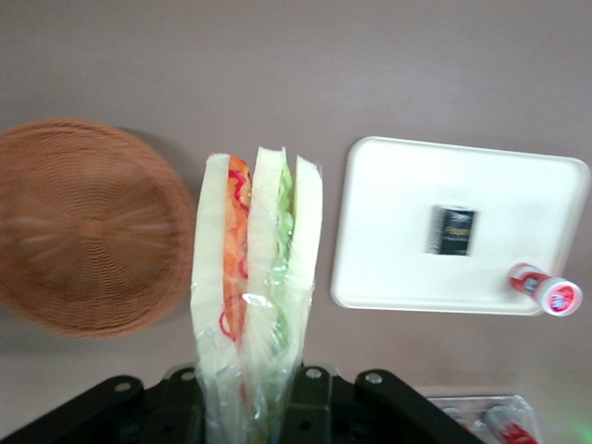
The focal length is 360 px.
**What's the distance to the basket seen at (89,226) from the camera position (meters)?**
0.497 m from the camera.

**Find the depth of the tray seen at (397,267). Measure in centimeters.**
Somewhere near 56.7 cm.

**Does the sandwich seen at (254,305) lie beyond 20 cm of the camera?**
no

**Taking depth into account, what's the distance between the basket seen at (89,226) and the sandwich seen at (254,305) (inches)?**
18.6 in or so.

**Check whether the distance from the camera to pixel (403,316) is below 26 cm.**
no

